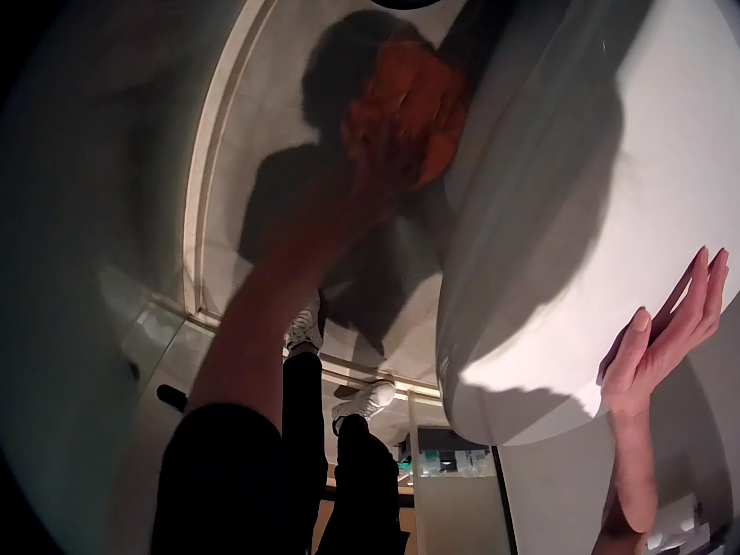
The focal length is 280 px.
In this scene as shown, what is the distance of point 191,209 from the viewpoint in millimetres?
527

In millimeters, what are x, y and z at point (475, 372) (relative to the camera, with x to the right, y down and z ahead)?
(72, 67, 180)

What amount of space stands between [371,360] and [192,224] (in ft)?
2.036

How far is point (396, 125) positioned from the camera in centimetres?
44.5

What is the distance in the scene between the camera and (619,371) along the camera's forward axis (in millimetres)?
154

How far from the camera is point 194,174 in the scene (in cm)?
48.1

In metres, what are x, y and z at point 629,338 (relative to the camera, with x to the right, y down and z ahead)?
(0.196, 0.048, 0.145)

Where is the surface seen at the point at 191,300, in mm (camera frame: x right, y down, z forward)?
(-510, 62, 690)

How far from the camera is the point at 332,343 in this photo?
2.509ft

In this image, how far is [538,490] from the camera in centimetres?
53.8

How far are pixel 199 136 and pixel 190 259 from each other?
301 mm

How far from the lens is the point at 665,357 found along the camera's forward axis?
4.93 inches

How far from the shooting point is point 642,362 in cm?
14.4

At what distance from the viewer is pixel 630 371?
146 millimetres
